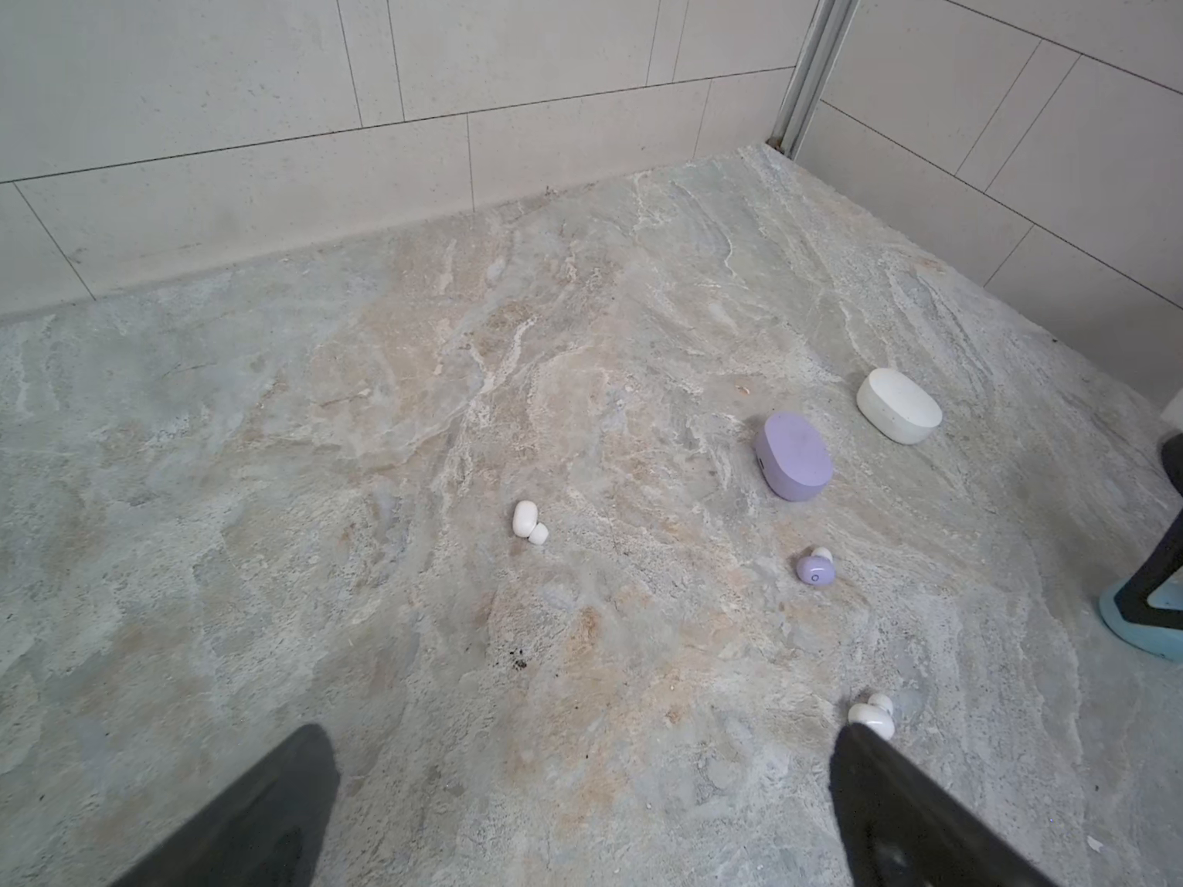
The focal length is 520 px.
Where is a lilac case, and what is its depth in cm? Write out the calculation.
Location: (793, 457)
Edges: (771, 415), (812, 496)
Size in pixels = √((812 − 771)² + (496 − 415)²) = 91 px
True size ≈ 5.9 cm
Distance = focal length × true size ÷ size in pixels = 520 × 5.9 ÷ 91 = 33.7 cm
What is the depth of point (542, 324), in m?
0.434
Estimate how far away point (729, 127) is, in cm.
67.1
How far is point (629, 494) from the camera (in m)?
0.345
